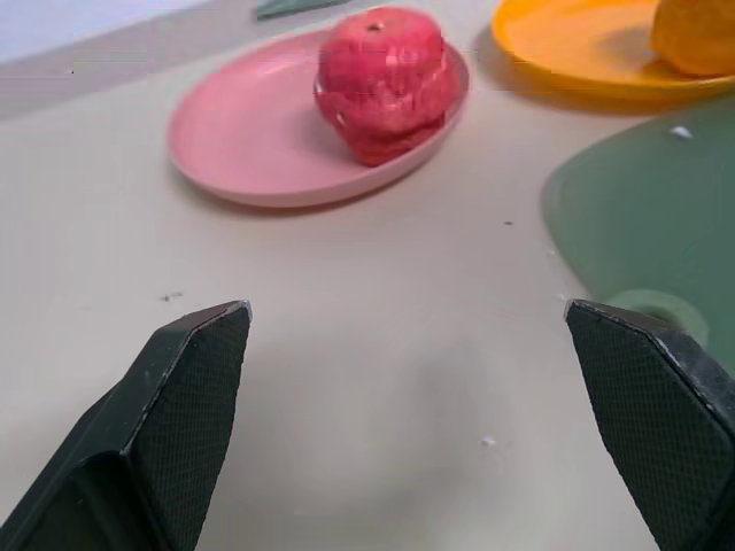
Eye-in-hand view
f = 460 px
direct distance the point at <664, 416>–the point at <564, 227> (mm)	151
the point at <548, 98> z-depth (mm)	280
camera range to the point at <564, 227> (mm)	206
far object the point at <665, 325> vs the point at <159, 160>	point at <159, 160>
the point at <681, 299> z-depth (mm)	168
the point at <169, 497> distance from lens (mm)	63
